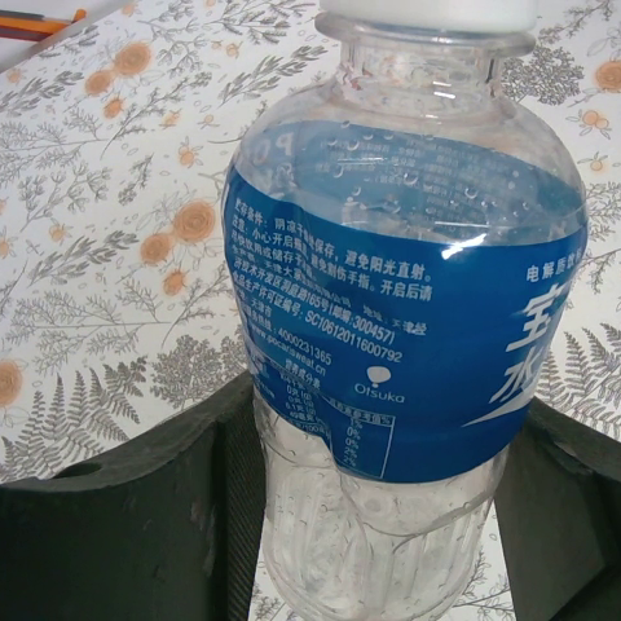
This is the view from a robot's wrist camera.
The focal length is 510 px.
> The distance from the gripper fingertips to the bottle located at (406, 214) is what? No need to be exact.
around 8 cm
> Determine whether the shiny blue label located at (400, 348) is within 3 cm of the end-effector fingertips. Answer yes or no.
no
